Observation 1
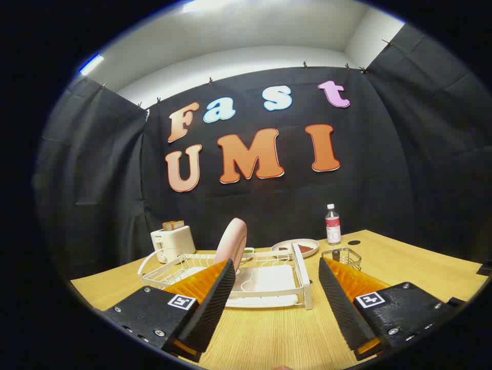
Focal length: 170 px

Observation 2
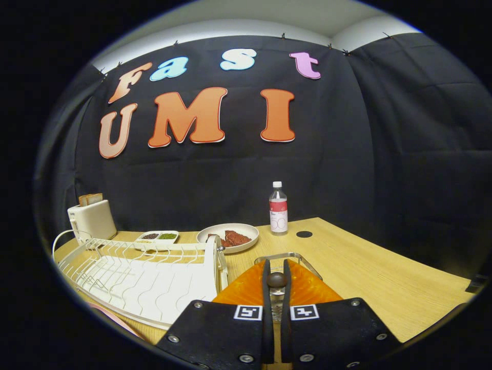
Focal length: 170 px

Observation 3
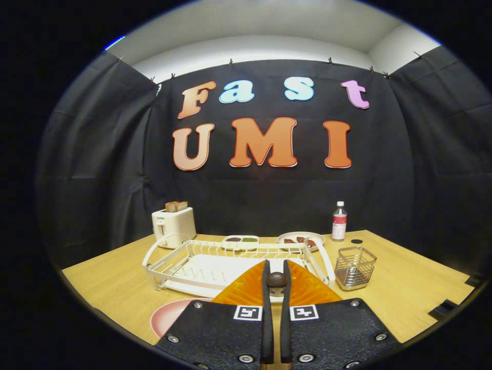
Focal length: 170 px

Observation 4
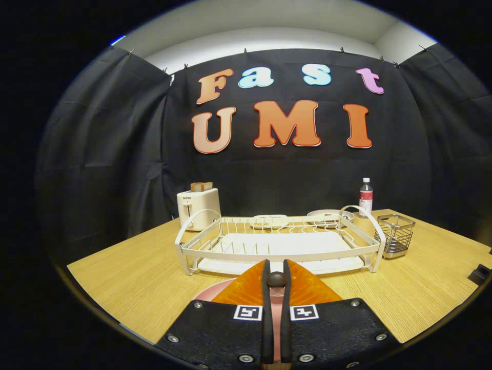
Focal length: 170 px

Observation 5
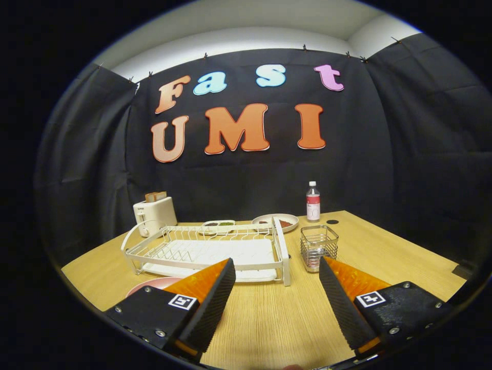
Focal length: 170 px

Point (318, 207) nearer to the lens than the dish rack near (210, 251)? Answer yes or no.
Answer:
no
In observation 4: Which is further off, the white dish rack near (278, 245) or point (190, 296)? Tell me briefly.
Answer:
The white dish rack near (278, 245), by depth.
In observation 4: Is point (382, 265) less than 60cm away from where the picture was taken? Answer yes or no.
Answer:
yes
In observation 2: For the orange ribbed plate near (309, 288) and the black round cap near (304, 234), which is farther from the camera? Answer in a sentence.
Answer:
I'd go with the black round cap.
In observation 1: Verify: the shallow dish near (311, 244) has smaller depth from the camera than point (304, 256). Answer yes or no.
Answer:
no
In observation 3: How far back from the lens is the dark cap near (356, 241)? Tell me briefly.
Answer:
58.5cm, roughly.
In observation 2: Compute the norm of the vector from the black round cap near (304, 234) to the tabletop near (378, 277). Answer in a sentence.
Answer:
That's roughly 32.1cm.
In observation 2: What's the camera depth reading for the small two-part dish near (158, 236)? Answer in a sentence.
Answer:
The small two-part dish near (158, 236) sits about 51.0cm away.
